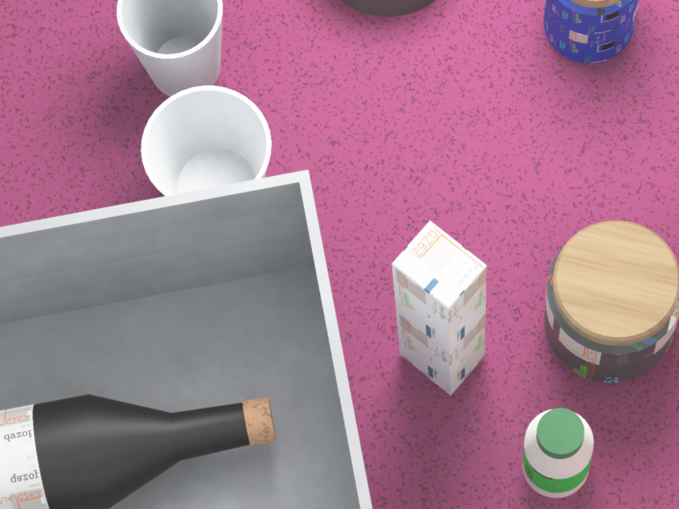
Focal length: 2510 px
### Measure the straight-line distance from the surface at x=172, y=10 to the jar at x=612, y=301. Tell me briefly.
0.38 meters

### Is the cup at x=175, y=37 out past 3 meters from the camera?
No.

### The surface at x=172, y=10 — depth? Tell me briefly.
Depth: 1.74 meters.

### Give the 3D distance separating the surface at x=266, y=201 and the bottle at x=557, y=452. Answer in a sentence.
It comes to 0.24 meters.

### the depth at the jar at x=612, y=301? Tell me briefly.
Estimated at 1.60 meters.

### I want to know how far the bottle at x=557, y=452 is from the camera. Tell me briefly.
Depth: 1.57 meters.

### How far into the scene is the surface at x=287, y=448, counting from the camera? Tell me briefly.
Approximately 1.68 meters.

### What's the distance from my viewpoint to the surface at x=262, y=321? Tell me briefly.
1.70 meters.

